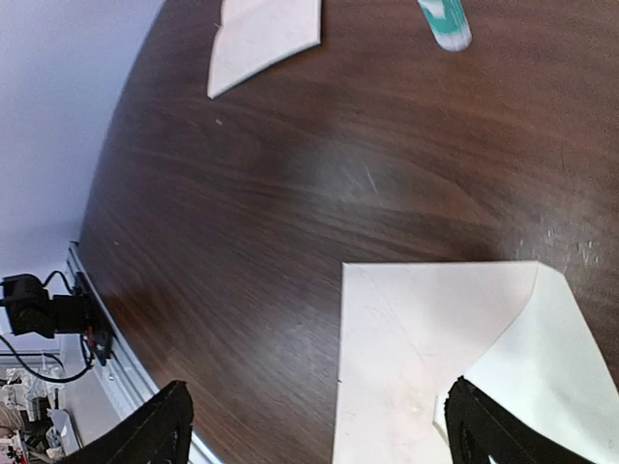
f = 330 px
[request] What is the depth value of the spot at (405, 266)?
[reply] 0.176 m
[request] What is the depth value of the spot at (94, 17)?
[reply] 0.433 m
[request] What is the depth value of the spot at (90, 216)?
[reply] 0.490 m
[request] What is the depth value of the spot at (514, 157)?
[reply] 0.148 m
